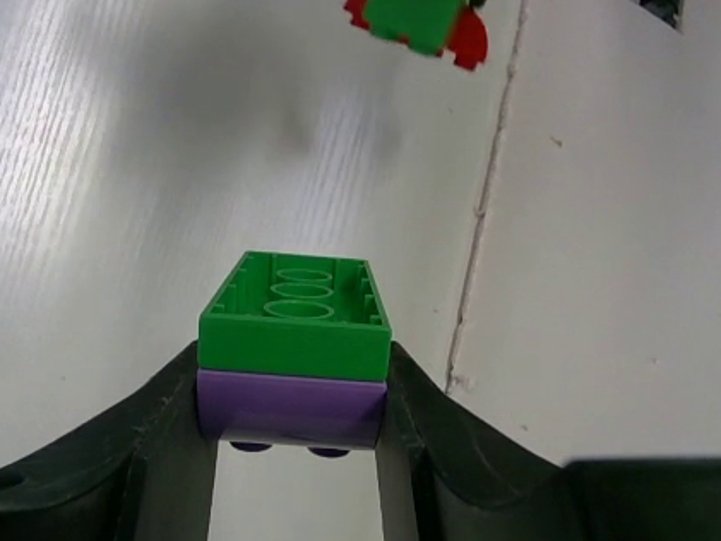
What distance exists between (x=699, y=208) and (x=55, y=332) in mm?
425

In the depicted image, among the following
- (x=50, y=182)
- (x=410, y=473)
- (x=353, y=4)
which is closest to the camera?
(x=410, y=473)

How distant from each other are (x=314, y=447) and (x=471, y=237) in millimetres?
289

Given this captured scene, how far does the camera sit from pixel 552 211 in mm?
423

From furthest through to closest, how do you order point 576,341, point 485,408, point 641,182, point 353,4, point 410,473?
1. point 641,182
2. point 576,341
3. point 485,408
4. point 353,4
5. point 410,473

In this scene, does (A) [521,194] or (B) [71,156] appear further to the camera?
(A) [521,194]

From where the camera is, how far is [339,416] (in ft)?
0.38

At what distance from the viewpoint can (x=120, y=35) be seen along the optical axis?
31.6 cm

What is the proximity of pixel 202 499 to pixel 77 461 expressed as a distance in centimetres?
4.4

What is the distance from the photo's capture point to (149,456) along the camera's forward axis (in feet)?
0.28

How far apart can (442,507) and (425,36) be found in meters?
0.21

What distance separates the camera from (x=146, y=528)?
0.271 feet

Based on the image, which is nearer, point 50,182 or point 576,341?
point 50,182

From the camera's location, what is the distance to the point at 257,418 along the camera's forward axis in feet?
0.38

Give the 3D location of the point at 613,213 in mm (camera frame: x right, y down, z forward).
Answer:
(165, -37, 445)

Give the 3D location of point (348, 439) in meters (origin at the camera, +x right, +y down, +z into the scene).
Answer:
(-0.002, 0.030, 0.119)

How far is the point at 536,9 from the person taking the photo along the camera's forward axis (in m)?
0.43

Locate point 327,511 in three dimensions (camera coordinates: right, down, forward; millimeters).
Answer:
(-17, 125, 347)

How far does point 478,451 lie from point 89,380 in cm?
25.7

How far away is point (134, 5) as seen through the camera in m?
0.32

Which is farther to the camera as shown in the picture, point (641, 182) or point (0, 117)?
point (641, 182)

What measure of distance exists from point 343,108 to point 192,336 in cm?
14.8

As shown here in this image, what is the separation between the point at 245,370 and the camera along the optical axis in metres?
0.11
